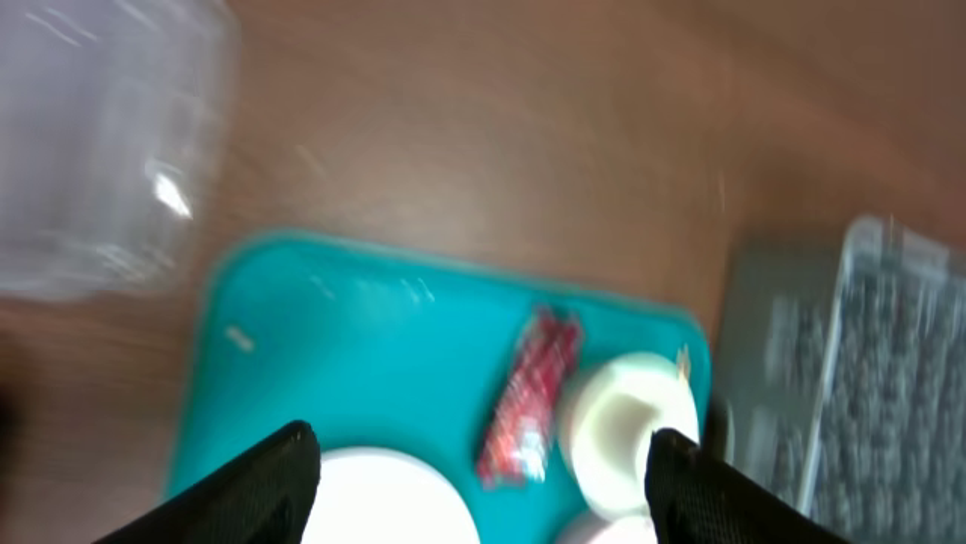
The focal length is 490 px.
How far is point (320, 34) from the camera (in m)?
0.327
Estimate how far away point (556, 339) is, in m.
0.396
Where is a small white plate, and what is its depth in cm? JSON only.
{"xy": [387, 500], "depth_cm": 34.9}
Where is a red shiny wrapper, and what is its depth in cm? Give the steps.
Pixel: (510, 463)
Opposite edges: (506, 483), (555, 313)
Size in the image = √((555 - 506)² + (483 - 313)²) = 177 px
Physical size ≈ 13.9 cm
Distance = focal length × physical size / size in the image = 490 × 13.9 / 177 = 38.5 cm
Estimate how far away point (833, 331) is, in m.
0.373
